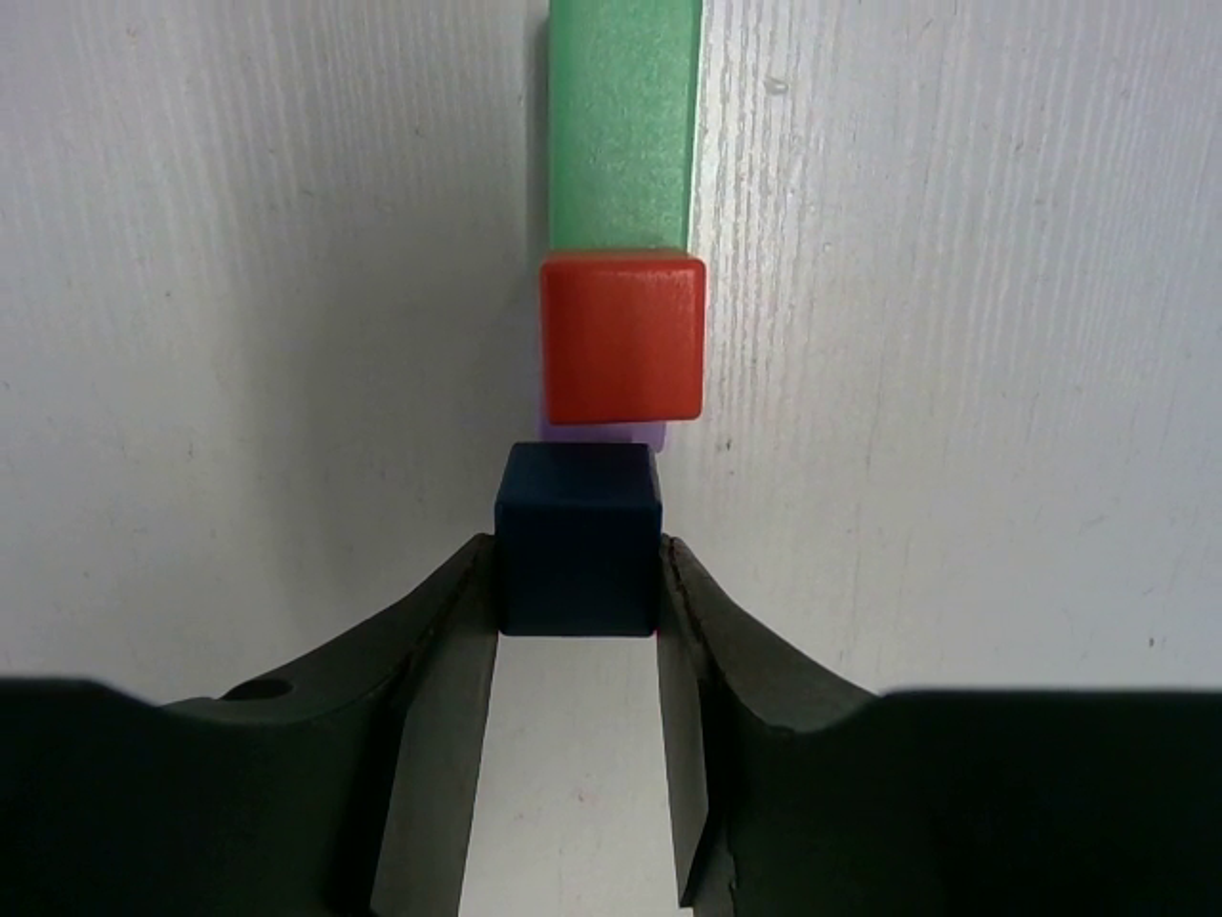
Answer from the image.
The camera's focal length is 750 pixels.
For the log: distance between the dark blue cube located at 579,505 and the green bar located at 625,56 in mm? Best guess: 90 mm.
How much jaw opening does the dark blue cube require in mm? That'd be about 29 mm.
